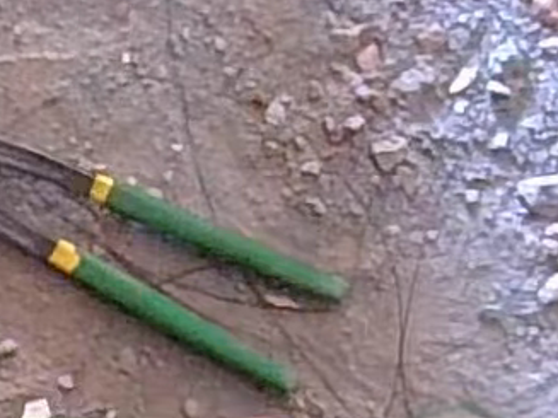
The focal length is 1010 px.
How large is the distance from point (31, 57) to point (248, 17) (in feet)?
0.319

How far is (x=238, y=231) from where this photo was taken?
463 mm

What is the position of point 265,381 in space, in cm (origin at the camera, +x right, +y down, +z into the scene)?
(-0.6, 8.0, 47.3)

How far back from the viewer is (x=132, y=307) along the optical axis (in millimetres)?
463

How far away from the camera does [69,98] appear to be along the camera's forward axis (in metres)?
0.443

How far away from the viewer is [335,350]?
1.571ft

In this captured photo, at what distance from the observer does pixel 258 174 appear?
0.461 meters

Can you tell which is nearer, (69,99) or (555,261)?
(69,99)

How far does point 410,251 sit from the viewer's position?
47.8 cm

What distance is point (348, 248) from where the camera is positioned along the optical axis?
0.474m

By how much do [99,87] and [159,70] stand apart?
0.028 meters

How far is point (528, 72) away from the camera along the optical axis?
0.471 meters

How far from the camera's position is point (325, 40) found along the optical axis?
1.494 ft

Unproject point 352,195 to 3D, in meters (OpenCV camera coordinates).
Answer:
(0.033, -0.006, 0.468)

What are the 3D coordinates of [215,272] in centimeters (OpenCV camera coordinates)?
(-2.9, 2.9, 46.6)

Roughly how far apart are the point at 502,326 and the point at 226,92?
173mm

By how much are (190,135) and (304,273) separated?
0.266ft

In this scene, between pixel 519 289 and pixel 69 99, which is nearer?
pixel 69 99

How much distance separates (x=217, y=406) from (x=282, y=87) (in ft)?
0.495
